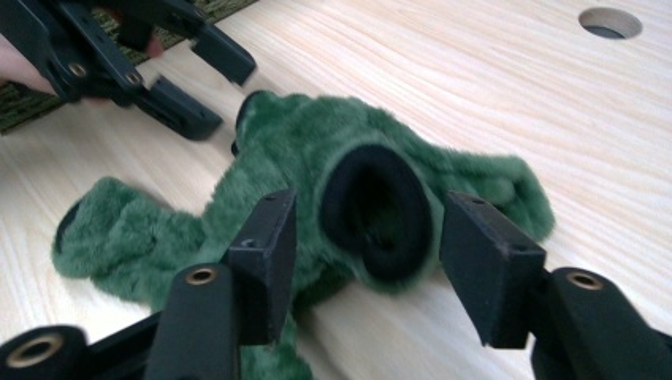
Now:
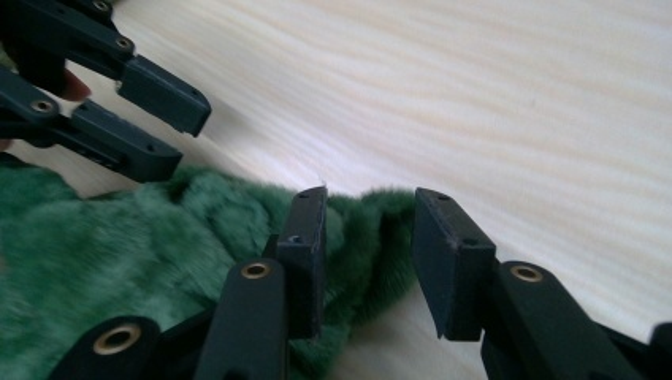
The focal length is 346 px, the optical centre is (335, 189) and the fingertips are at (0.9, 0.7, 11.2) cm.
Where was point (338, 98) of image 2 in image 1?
[436, 104]
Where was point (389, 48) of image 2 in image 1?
[476, 71]
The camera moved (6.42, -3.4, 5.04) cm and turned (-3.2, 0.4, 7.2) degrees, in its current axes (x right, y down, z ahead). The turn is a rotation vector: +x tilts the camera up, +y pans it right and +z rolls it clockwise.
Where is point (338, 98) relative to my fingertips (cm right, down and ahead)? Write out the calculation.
Match in image 1: (436, 104)
Lens distortion: small
Without the rotation = (436, 104) rotated by (3.2, -0.4, -7.2) degrees = (422, 71)
Disparity in x = 422 − 338 = 84 px
Pixels from centre = 422 − 335 = 87 px
Depth = (focal length × move right − pixels from centre × move ahead) / disparity = (346 × 6.42 − 87 × 5.04) / 84 = (2221.32 − 438.48) / 84 = 1782.84 / 84 = 21.2 cm
Right of the camera = (x − centre x) × depth / focal length = (338 − 335) × 21.2 / 346 = 0.2 cm
Down from the camera = (y − centre y) × depth / focal length = (98 − 189) × 21.2 / 346 = -5.6 cm
Offset = (right, down, depth) − fingertips = (0.2, -5.6, 21.2) − (0.9, 0.7, 11.2) = (-0.7, -6.3, 10.0) cm
Between the fingers? no
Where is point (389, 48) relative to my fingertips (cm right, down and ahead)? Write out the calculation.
Match in image 1: (476, 71)
Lens distortion: small
Without the rotation = (476, 71) rotated by (3.2, -0.4, -7.2) degrees = (459, 32)
Disparity in x = 459 − 389 = 70 px
Pixels from centre = 459 − 335 = 124 px
Depth = (focal length × move right − pixels from centre × move ahead) / disparity = (346 × 6.42 − 124 × 5.04) / 70 = (2221.32 − 624.96) / 70 = 1596.36 / 70 = 22.8 cm
Right of the camera = (x − centre x) × depth / focal length = (389 − 335) × 22.8 / 346 = 3.6 cm
Down from the camera = (y − centre y) × depth / focal length = (48 − 189) × 22.8 / 346 = -9.3 cm
Offset = (right, down, depth) − fingertips = (3.6, -9.3, 22.8) − (0.9, 0.7, 11.2) = (2.7, -10.0, 11.6) cm
Between the fingers? no
